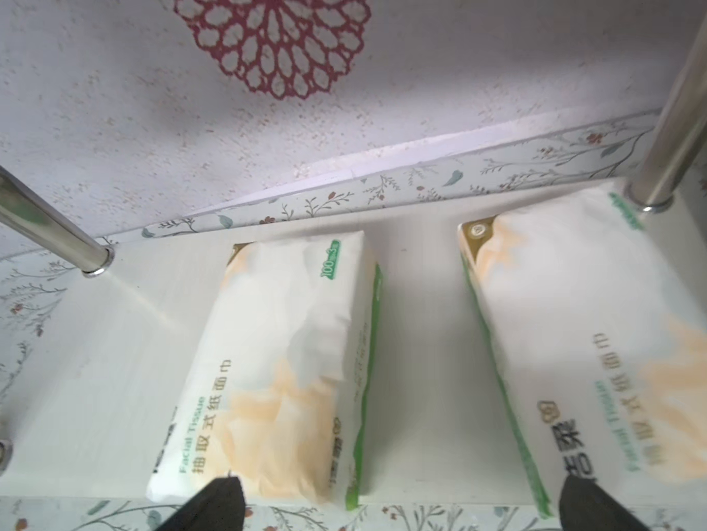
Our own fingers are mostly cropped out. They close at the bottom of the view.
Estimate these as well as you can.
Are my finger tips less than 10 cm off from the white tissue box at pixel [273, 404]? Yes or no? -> Yes
